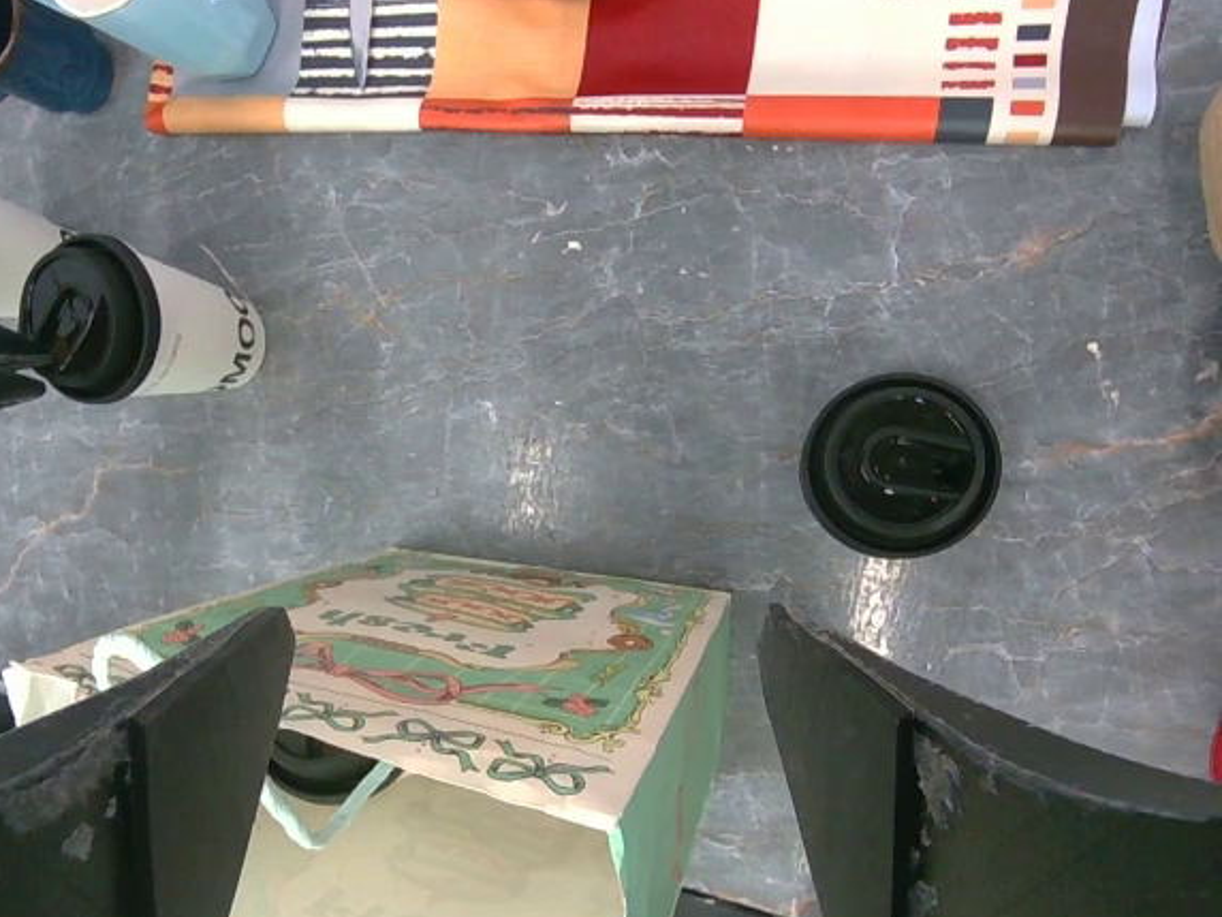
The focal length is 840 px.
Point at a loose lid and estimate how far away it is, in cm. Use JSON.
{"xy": [900, 462], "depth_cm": 38.9}
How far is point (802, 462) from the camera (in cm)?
41.4
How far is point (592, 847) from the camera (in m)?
0.417
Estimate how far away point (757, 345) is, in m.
0.447
